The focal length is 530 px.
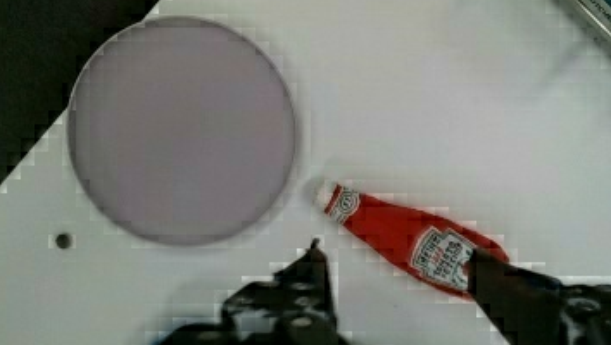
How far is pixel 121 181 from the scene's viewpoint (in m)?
0.542

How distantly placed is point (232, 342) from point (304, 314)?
16 millimetres

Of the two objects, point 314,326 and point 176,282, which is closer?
point 314,326

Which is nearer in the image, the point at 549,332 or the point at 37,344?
the point at 549,332

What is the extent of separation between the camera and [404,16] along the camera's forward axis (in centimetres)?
57.7

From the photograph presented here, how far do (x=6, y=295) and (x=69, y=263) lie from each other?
2.89 inches

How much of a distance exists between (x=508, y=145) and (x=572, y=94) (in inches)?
3.64

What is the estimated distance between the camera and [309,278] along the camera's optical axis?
135mm

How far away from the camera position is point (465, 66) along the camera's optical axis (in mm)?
584

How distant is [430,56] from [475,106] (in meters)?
0.074

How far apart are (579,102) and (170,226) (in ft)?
1.529

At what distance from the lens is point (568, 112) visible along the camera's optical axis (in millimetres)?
596

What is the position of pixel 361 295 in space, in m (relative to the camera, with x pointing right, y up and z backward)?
(0.062, -0.136, -0.587)

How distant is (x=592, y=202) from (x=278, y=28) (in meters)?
0.395

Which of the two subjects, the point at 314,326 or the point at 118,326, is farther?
the point at 118,326

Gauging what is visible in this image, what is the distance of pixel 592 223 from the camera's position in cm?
59.6

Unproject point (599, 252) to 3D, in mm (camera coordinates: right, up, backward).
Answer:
(326, -89, -597)

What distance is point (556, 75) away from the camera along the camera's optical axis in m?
0.595

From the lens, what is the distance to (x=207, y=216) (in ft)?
1.824

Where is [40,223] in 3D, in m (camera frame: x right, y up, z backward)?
(-0.278, -0.054, -0.557)

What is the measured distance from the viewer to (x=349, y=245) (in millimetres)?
585
